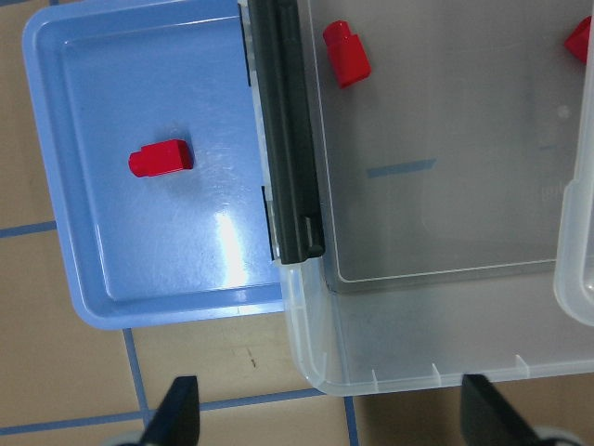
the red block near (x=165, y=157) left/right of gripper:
Left.
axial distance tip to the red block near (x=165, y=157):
29 cm.
